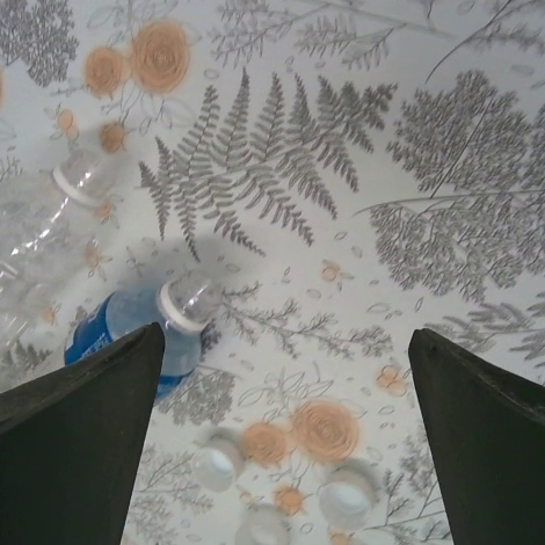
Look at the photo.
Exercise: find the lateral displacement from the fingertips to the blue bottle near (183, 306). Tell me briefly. Estimate: 5.3 centimetres left.
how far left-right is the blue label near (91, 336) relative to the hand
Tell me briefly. Around 10.3 centimetres left.
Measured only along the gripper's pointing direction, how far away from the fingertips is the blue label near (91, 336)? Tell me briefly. Estimated 4.7 centimetres.
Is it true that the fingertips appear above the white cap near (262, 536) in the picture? Yes.
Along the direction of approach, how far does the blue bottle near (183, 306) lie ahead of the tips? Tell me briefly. The blue bottle near (183, 306): 5.8 centimetres.
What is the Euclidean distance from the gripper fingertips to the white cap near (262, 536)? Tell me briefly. Something like 20.8 centimetres.
